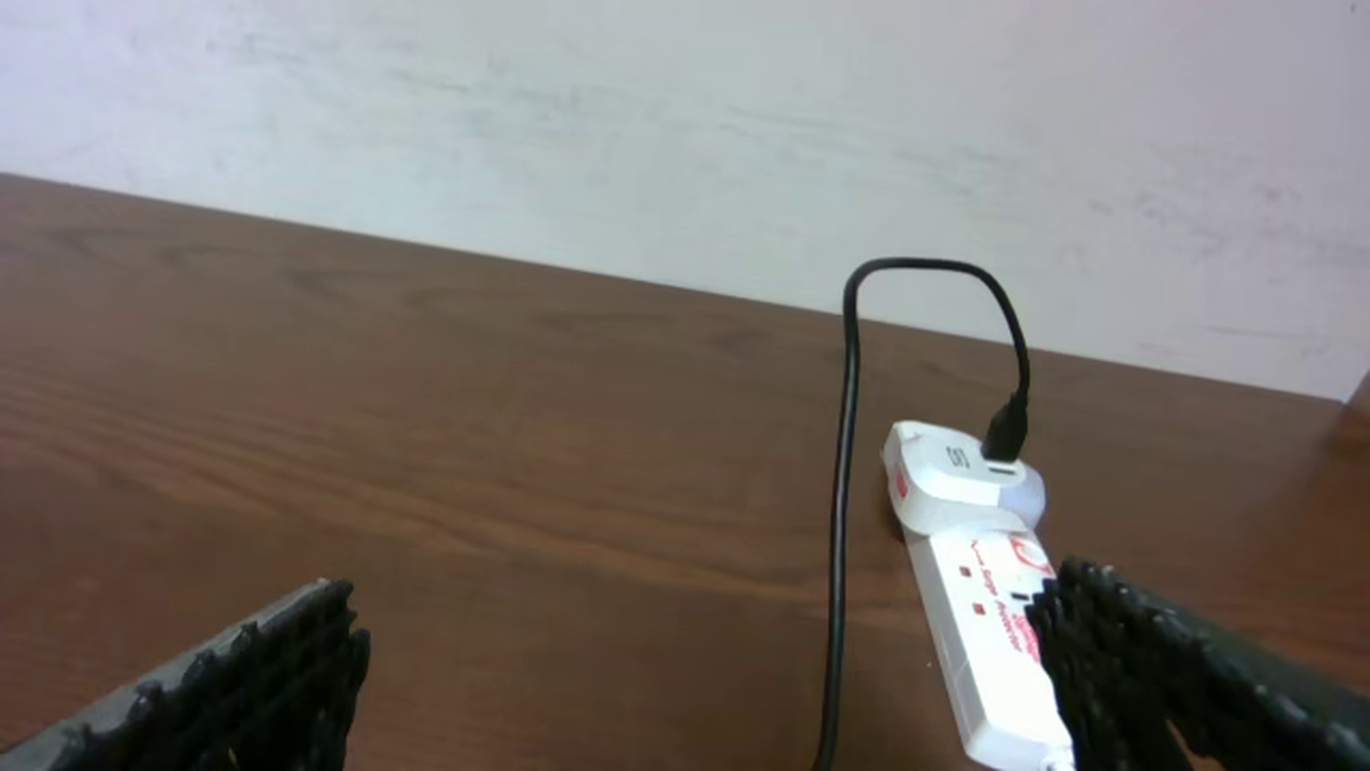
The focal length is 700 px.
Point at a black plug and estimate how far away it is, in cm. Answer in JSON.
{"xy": [1007, 435], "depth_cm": 34.2}
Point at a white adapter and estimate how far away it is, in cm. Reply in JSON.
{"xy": [968, 502], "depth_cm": 32.8}
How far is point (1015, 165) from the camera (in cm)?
54.5
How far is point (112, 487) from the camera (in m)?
0.325
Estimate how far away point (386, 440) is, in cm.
38.3
